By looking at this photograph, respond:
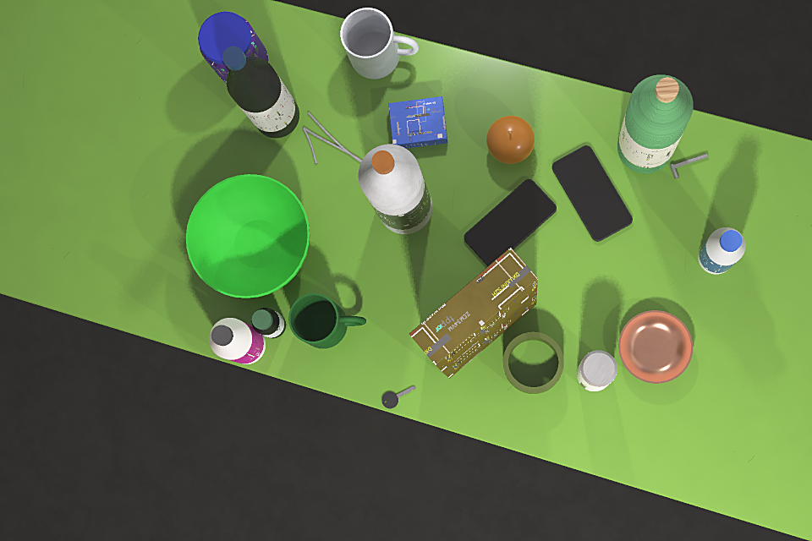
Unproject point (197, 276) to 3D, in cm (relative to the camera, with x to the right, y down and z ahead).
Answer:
(-33.7, 1.0, 196.7)

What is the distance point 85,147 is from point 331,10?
98.8cm

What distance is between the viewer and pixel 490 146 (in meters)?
1.900

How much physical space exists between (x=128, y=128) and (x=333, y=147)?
34.7 centimetres

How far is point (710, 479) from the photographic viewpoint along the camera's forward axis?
184.0cm

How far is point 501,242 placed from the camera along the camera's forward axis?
1918 millimetres

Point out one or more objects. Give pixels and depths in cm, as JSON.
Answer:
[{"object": "mug", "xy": [320, 320], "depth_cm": 193.2}]

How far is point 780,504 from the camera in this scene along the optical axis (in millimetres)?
1825

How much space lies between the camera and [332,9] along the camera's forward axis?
284.6 cm

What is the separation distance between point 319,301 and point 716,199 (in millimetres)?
643

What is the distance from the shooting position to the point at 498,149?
6.194 ft

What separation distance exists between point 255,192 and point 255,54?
0.217m

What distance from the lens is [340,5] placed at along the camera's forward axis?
9.337 feet

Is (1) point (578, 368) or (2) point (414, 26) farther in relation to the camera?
(2) point (414, 26)

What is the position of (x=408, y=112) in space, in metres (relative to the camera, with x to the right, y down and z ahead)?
(0.005, -0.253, 1.943)

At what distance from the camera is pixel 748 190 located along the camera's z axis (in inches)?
74.80

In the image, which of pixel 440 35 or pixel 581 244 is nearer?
pixel 581 244

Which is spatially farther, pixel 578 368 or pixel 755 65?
pixel 755 65
